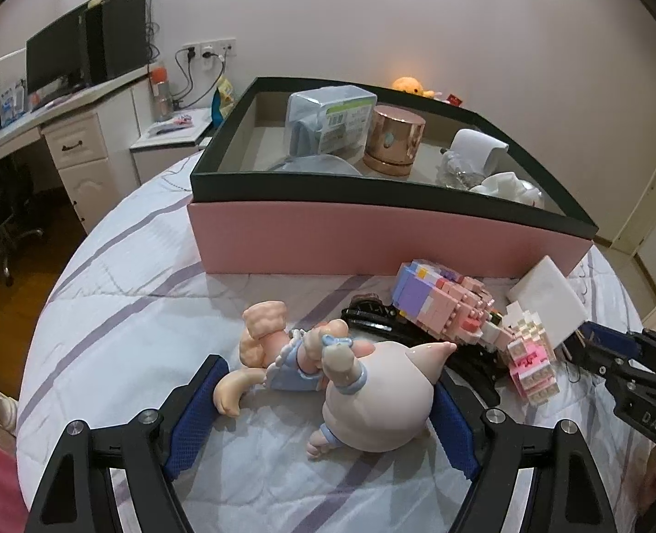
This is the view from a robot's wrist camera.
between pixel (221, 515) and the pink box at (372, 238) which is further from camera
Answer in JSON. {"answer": "pink box at (372, 238)"}
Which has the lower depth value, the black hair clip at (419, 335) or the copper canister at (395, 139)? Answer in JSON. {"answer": "black hair clip"}
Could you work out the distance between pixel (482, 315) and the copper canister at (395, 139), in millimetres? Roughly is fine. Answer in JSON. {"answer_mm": 160}
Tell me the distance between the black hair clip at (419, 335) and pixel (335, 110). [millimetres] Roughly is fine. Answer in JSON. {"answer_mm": 172}
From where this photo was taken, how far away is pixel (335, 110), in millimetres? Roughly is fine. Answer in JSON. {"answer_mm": 196}
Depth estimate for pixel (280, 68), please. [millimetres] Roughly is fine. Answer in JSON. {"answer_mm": 1017}
